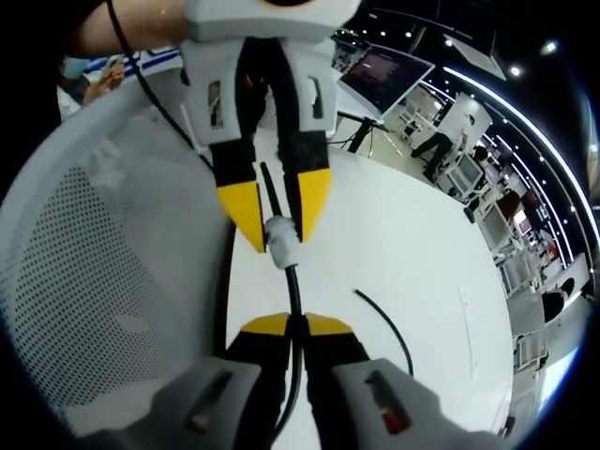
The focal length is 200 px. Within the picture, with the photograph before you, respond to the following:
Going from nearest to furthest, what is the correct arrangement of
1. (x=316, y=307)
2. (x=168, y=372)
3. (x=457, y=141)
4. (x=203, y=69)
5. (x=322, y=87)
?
(x=203, y=69) < (x=322, y=87) < (x=168, y=372) < (x=316, y=307) < (x=457, y=141)

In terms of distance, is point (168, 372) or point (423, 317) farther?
point (423, 317)

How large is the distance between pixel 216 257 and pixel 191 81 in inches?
9.32

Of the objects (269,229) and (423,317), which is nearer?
(269,229)

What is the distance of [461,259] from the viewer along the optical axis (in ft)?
1.614

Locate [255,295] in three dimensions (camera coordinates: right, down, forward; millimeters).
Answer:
(-59, 91, 246)

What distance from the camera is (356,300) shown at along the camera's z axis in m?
0.292

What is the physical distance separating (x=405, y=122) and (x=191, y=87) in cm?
499.5

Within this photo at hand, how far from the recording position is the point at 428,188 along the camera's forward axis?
2.257 feet

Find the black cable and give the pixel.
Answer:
[292, 289]

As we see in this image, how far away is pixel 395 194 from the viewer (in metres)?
0.531

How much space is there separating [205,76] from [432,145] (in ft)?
13.569

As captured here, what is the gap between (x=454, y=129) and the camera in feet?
7.805

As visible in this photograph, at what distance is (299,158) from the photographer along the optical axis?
0.329 feet

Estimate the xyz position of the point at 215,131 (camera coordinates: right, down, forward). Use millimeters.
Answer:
(-40, -45, 79)

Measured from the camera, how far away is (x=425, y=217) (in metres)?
0.527

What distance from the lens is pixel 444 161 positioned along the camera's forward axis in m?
2.769

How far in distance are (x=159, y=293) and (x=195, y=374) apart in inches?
8.55
